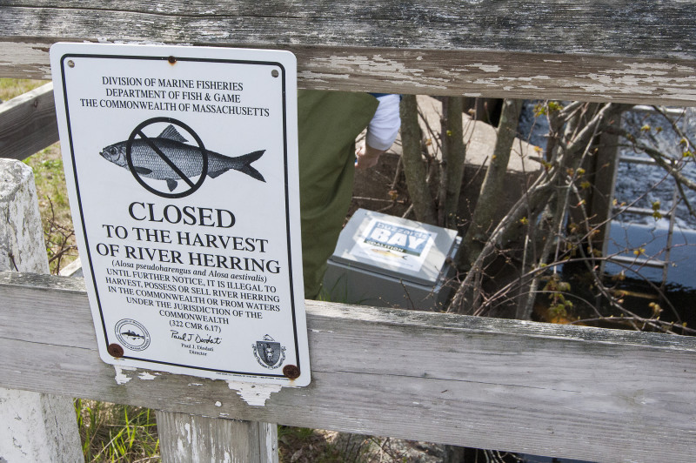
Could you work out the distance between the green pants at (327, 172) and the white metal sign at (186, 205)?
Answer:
~0.89 meters.
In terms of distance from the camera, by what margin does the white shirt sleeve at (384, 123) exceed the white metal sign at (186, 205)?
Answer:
~0.95 meters.
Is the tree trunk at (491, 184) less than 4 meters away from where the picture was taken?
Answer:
Yes.
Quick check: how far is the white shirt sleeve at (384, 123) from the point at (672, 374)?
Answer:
~1.13 meters.
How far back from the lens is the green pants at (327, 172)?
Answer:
~2.35 meters.
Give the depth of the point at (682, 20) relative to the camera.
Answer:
~1.41 meters.
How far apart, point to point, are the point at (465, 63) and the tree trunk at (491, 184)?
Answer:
~1.67 meters.
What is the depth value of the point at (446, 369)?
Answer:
~1.51 meters.
